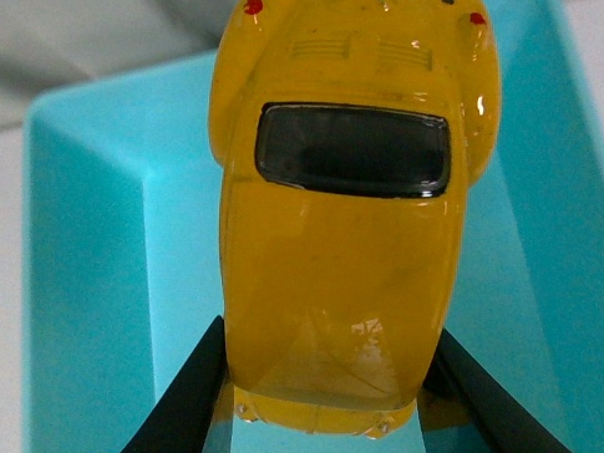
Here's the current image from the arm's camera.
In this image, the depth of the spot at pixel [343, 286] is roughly 3 inches.
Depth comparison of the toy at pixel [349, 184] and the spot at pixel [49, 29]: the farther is the spot at pixel [49, 29].
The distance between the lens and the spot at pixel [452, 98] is 3 inches.
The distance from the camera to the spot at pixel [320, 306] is 3 inches.
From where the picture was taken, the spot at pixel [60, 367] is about 9 inches away.
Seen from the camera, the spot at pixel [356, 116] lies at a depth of 3 inches.
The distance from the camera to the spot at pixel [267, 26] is 3 inches.
